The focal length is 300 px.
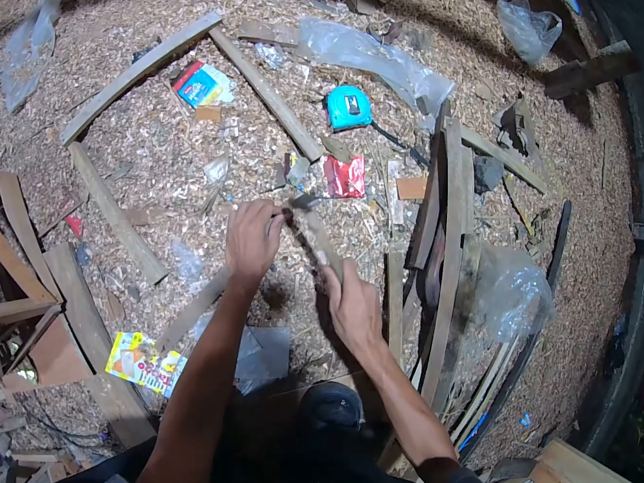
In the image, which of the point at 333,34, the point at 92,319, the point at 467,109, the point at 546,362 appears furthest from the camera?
the point at 546,362

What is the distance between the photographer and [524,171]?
1.858ft

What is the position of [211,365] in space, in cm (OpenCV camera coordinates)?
(-11.8, 13.6, 28.7)

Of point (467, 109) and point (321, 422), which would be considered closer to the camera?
point (321, 422)

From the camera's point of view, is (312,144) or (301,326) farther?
(301,326)

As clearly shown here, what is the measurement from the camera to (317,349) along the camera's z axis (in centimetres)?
50.4

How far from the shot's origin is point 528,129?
537mm

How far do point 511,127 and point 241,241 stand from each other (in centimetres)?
61.2

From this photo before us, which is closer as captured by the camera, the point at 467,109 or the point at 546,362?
the point at 467,109

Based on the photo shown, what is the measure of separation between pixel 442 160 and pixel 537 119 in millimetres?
403

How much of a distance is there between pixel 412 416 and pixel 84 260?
23.23 inches

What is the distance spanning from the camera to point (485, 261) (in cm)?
53.0

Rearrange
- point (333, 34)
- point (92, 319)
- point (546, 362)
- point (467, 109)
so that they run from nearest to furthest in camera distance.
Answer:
point (92, 319)
point (333, 34)
point (467, 109)
point (546, 362)

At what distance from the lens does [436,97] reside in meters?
0.527

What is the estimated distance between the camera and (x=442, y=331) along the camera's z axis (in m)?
0.483

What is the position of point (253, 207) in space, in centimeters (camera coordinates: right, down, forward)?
(-10.0, -5.0, 42.8)

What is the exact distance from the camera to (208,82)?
423mm

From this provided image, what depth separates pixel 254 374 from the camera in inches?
18.75

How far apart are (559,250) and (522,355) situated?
291 millimetres

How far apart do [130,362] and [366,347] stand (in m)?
0.414

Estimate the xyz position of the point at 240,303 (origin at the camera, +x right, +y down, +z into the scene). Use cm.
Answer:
(-10.6, 8.1, 37.5)

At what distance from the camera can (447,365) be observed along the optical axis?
0.480 m

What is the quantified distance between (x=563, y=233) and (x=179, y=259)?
90.0 cm
